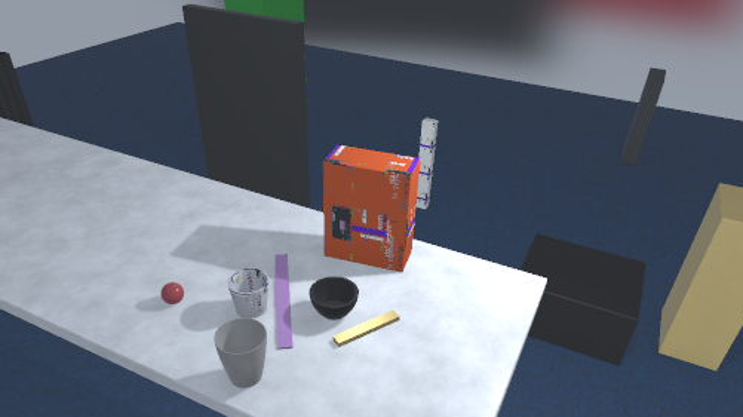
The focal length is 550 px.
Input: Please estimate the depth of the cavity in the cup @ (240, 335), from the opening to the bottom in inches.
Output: 3.3
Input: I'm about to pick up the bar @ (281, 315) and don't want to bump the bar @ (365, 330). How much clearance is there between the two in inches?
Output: 2.7
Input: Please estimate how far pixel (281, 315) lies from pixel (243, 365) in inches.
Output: 7.3
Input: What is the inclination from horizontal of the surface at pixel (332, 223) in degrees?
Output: 90
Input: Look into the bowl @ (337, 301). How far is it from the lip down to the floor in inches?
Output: 1.6
